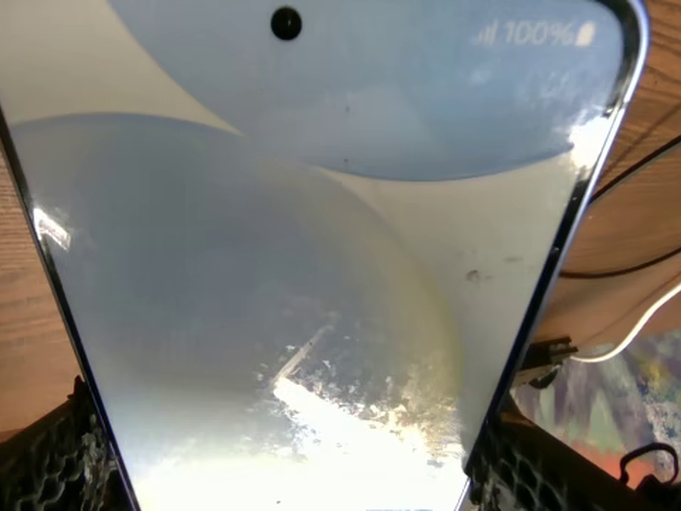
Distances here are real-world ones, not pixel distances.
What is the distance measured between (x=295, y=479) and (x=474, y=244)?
0.058 m

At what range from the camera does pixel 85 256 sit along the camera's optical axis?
0.214 feet

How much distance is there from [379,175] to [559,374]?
1.154 metres

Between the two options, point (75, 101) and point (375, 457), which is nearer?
point (75, 101)

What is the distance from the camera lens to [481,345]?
7.8cm

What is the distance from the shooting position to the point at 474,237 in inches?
2.72

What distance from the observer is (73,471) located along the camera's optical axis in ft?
0.245

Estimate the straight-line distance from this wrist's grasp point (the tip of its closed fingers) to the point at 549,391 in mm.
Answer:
1148

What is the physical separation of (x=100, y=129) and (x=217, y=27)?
20 millimetres

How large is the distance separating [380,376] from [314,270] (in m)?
0.024

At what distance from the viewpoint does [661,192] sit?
333 mm

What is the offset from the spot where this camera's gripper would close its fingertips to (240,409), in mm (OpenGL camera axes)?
(-8, 6, 13)

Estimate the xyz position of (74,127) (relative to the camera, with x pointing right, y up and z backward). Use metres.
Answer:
(-0.035, 0.017, -0.057)

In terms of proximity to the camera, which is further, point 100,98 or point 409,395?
point 409,395

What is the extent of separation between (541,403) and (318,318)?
119.5 centimetres

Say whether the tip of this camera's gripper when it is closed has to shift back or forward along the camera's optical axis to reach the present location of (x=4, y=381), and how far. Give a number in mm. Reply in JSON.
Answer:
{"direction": "forward", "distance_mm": 153}

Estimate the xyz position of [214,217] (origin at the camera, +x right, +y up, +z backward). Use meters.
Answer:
(-0.018, 0.005, -0.064)

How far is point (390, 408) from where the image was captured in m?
0.083

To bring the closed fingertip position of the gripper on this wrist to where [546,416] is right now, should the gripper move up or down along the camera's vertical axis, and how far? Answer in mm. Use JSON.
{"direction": "down", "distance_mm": 342}

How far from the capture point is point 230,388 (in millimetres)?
79

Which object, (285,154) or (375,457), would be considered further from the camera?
(375,457)

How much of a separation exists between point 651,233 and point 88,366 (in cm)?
43.2

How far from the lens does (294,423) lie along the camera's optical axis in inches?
3.30

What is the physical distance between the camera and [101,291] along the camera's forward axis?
2.69 inches

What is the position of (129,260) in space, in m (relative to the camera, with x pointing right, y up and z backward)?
(-0.032, -0.001, -0.066)
